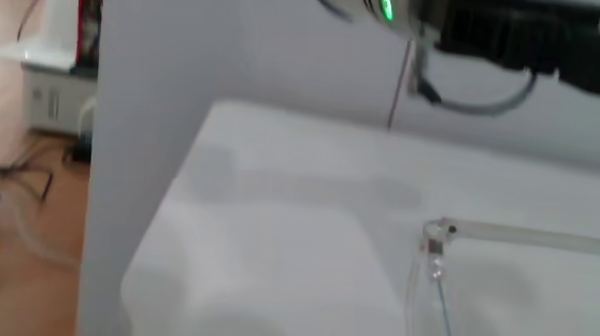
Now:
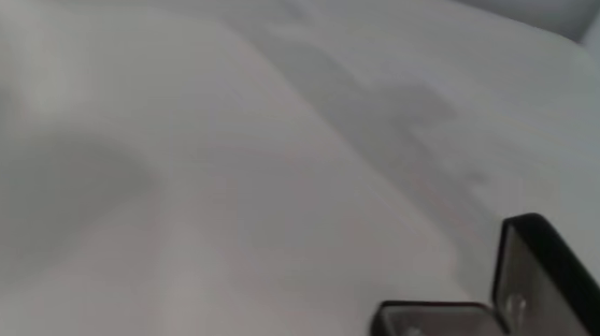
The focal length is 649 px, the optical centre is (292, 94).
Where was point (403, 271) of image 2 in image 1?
out of view
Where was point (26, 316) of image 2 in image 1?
out of view
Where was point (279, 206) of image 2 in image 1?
out of view
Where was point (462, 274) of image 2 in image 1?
out of view
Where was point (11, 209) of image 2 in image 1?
out of view
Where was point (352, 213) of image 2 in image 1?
out of view
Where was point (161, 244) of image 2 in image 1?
out of view
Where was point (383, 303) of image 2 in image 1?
out of view
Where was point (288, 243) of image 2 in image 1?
out of view
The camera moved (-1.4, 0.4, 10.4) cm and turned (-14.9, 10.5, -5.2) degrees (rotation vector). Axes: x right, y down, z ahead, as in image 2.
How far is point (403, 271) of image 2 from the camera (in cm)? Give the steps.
Match in image 1: out of view, so can't triangulate
Depth: about 36.7 cm
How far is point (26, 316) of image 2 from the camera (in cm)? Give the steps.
Match in image 1: out of view, so can't triangulate
Depth: about 26.5 cm
